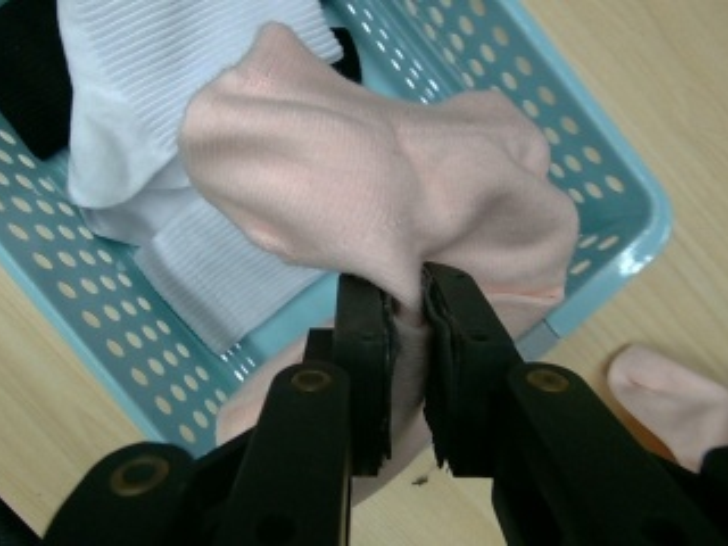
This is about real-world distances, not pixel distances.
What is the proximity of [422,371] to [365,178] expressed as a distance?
38mm

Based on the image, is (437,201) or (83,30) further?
(83,30)

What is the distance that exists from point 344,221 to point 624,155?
0.484 ft

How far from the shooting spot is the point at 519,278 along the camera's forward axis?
0.339ft

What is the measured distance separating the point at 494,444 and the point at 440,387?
0.012 m

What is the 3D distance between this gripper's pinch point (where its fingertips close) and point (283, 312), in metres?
0.158

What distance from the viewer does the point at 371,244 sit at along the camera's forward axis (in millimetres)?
86

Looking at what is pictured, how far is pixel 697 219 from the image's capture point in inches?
10.69

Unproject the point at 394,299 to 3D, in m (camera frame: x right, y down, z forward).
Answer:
(0.006, 0.005, 0.093)

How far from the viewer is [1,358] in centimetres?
26.3

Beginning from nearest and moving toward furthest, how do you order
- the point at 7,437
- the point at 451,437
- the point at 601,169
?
the point at 451,437
the point at 601,169
the point at 7,437

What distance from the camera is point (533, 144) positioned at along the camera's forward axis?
0.321ft

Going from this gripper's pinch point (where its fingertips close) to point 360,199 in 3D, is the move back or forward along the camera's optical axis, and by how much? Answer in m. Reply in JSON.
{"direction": "back", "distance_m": 0.029}

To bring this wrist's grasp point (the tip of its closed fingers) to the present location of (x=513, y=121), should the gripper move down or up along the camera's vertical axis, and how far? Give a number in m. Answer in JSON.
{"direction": "up", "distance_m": 0.036}

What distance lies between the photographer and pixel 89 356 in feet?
0.600

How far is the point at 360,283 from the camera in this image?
0.309 feet

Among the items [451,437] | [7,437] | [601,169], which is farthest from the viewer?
[7,437]

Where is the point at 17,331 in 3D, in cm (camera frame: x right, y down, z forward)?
(-18.7, 3.1, 26.3)

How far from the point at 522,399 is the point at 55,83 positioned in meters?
0.277

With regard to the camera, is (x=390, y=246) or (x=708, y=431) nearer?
(x=390, y=246)

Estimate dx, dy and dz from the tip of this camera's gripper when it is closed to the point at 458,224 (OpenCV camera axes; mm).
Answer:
(10, -15, -22)

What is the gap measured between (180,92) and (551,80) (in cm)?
15.8

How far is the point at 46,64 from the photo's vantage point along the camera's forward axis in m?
0.246

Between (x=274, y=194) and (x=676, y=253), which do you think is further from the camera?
(x=676, y=253)

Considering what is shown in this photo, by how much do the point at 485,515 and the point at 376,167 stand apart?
0.831 ft

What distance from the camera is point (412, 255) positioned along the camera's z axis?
90 millimetres

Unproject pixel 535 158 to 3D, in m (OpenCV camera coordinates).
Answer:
(0.034, -0.023, 0.098)
